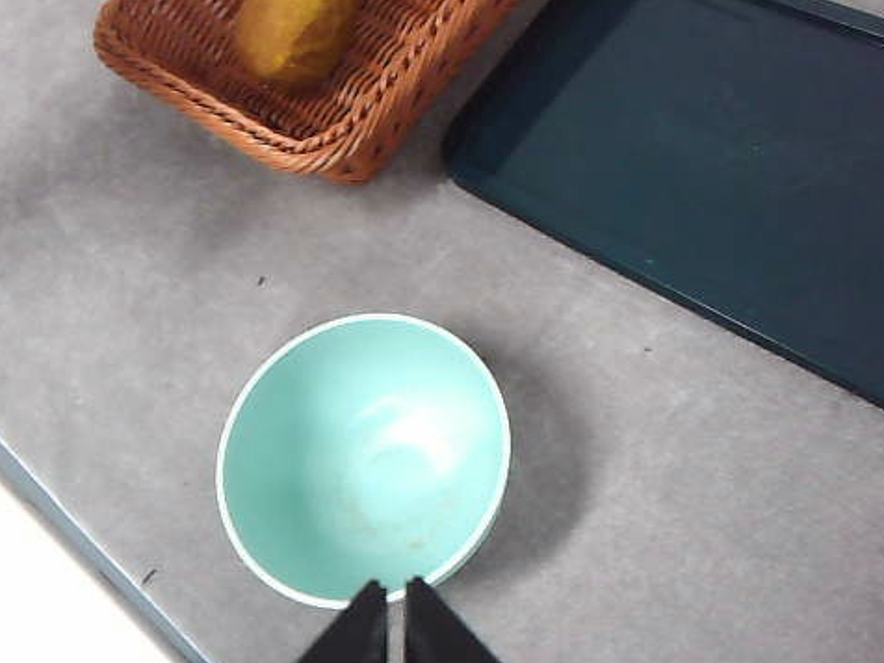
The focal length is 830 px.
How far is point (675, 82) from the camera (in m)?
0.403
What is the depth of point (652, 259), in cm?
37.3
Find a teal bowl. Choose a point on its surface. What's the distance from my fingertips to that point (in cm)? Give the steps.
Where the fingertips would meet: at (398, 607), depth ≈ 12.3 cm
Teal bowl: at (363, 459), depth ≈ 38.2 cm
Ahead = object depth - fingertip depth = 38.2 - 12.3 = 25.9 cm
Right of the fingertips ≈ -1.4 cm
Down from the fingertips ≈ -0.5 cm
Straight-line distance = √(ahead² + right² + down²) = √(25.9² + (-1.4)² + (-0.5)²) = 25.9 cm
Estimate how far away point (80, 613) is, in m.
0.396
